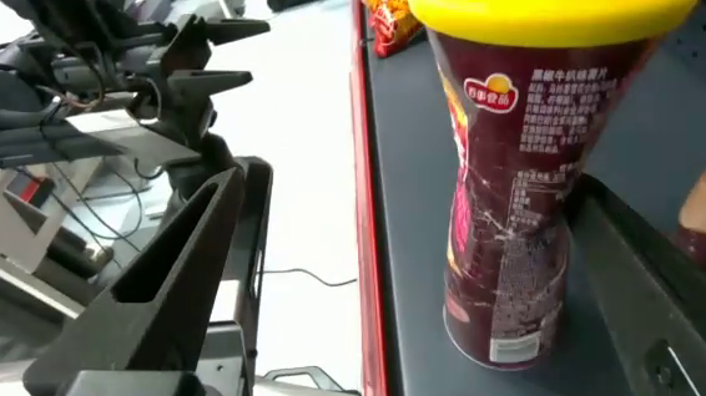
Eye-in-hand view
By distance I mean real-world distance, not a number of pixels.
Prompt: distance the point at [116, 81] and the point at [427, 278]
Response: around 36.1cm

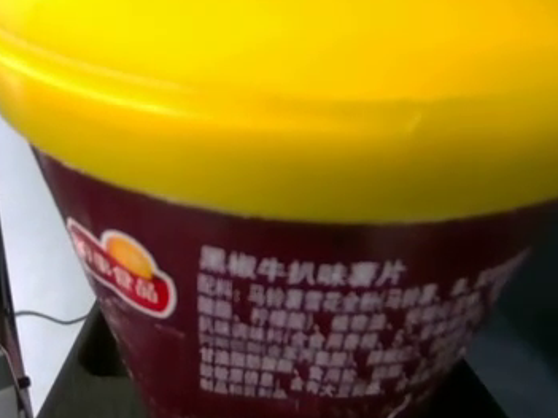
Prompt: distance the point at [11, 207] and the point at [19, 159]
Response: around 19.7cm

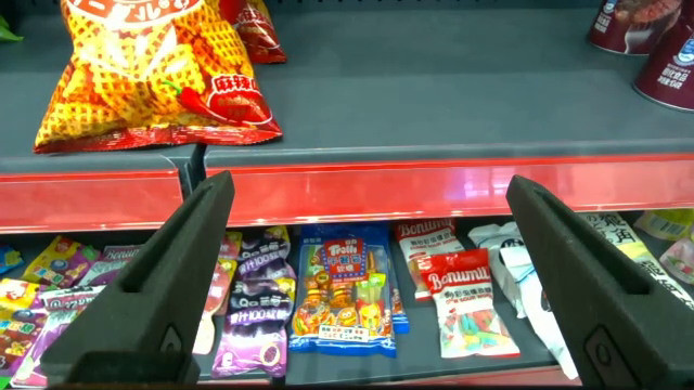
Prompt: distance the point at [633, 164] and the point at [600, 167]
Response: around 2.4cm

